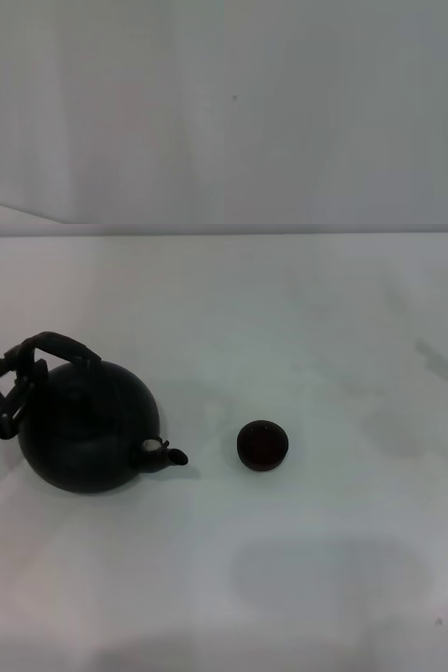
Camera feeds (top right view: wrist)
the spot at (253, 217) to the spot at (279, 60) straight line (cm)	12
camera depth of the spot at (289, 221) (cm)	49
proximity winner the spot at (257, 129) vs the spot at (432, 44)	spot at (257, 129)
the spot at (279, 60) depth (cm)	46
